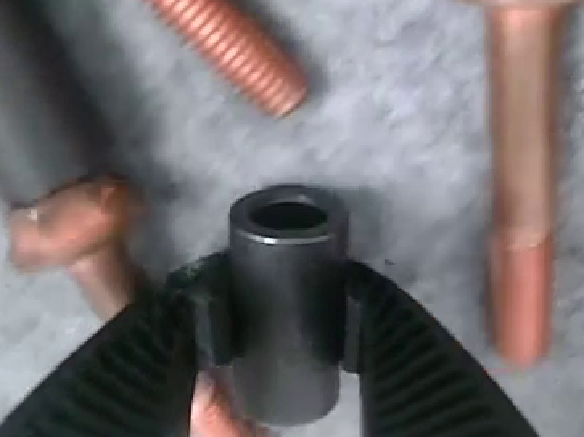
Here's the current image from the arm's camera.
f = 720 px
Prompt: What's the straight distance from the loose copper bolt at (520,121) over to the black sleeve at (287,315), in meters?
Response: 0.04 meters.

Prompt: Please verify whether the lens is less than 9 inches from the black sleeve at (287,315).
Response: Yes.

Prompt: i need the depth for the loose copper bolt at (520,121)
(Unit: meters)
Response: 0.10 meters.

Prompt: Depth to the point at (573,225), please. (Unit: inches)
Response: 5 inches.

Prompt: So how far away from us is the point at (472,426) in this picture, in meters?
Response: 0.09 meters.

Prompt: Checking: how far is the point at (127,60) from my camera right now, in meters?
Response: 0.11 meters.

